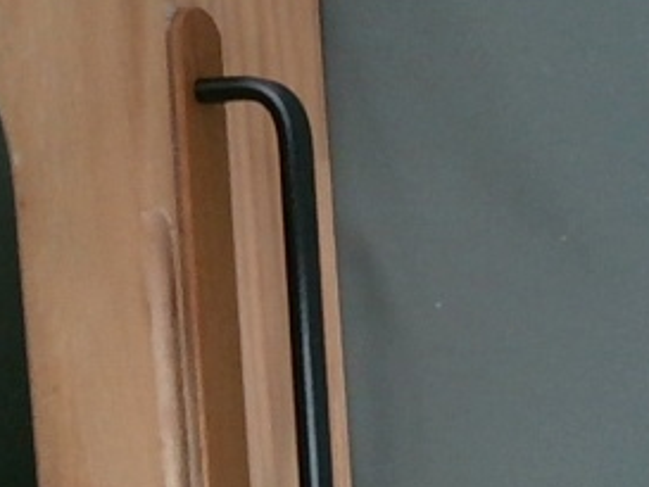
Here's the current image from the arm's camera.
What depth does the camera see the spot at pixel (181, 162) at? About 256 mm.
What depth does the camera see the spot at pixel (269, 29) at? About 330 mm.
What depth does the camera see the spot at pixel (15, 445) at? About 119 mm.
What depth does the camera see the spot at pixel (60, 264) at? About 199 mm.
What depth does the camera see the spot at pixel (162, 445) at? About 245 mm.
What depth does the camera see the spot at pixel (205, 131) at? About 270 mm.
